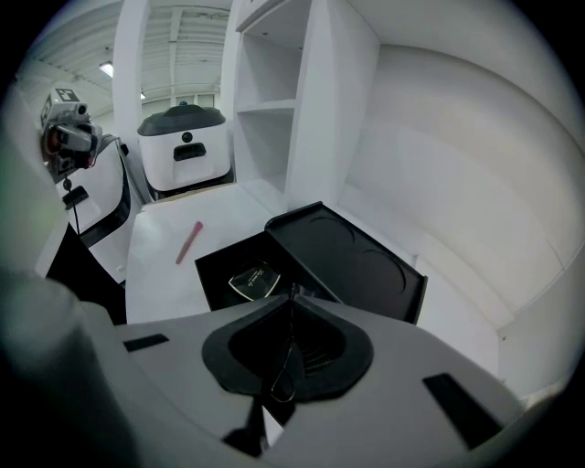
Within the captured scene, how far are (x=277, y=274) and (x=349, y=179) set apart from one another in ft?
1.134

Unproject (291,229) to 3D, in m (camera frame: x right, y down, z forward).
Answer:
(-0.004, -0.001, 0.223)

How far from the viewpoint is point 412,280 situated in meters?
0.168

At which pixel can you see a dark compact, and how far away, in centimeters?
(253,281), 19.3 centimeters

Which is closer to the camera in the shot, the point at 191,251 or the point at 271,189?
the point at 191,251

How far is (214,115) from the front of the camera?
1.809 ft

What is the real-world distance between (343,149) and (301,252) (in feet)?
0.901

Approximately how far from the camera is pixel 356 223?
0.389 meters

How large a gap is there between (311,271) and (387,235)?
1.020ft

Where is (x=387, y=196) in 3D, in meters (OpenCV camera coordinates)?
(0.249, -0.093, 0.322)

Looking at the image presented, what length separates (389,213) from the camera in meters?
0.331

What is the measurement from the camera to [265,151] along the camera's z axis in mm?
450

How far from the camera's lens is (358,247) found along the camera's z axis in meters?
0.211

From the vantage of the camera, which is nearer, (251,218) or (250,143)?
(251,218)

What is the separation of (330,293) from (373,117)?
415mm

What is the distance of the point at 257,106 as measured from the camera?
0.790 feet

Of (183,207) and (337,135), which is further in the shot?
(183,207)

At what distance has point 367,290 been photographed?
156 millimetres
